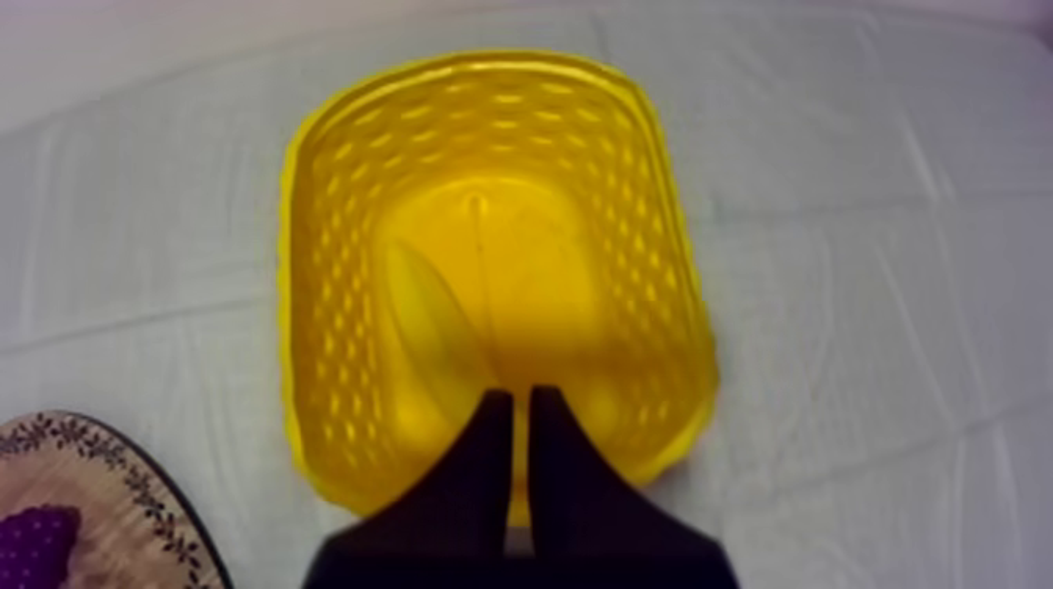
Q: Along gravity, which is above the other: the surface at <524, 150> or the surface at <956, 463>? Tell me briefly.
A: It's the surface at <524, 150>.
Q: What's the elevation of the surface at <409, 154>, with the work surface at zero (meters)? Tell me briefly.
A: Its height is 0.039 metres.
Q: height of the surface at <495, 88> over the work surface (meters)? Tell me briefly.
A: It's 0.079 metres up.
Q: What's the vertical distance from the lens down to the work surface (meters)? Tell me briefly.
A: It's 0.345 metres up.
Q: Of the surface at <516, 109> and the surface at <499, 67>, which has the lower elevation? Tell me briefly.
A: It's the surface at <516, 109>.
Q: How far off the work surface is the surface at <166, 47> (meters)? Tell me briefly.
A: Its height is 0.017 metres.
